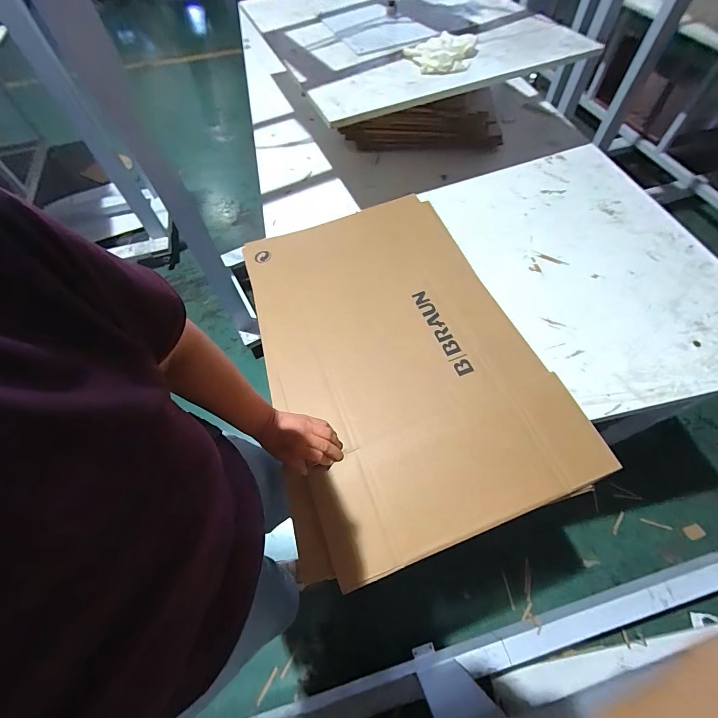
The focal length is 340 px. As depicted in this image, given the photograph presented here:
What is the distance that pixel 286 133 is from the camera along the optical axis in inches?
47.44

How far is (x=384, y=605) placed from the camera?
1.063m

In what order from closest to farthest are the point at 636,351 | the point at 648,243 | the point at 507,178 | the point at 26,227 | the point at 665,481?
1. the point at 26,227
2. the point at 636,351
3. the point at 648,243
4. the point at 507,178
5. the point at 665,481

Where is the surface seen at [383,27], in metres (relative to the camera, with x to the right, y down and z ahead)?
(0.078, -1.073, 1.104)

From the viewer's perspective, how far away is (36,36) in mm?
1195

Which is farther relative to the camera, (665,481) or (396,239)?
(665,481)

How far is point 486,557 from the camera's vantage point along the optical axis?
3.676ft

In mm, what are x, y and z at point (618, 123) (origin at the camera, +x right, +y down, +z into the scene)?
(1285, -1165, 1689)

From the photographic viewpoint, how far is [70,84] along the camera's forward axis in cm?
131.2

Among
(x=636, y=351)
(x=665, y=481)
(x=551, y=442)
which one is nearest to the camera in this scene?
(x=551, y=442)

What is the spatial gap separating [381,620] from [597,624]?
57.9 cm

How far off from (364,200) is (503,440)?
2.960 ft

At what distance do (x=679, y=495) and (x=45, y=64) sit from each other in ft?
9.171

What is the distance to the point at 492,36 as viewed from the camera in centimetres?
108.0

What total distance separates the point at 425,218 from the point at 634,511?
1252mm

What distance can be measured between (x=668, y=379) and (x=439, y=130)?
918 millimetres

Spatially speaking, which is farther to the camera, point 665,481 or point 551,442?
point 665,481

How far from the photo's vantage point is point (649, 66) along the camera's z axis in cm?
150.0

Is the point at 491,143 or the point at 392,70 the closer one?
the point at 392,70

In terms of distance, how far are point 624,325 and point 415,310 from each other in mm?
478

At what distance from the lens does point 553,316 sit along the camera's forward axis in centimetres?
79.3

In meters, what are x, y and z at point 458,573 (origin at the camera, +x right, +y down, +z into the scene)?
(0.321, 0.689, 1.098)

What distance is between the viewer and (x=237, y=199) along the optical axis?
79.50 inches
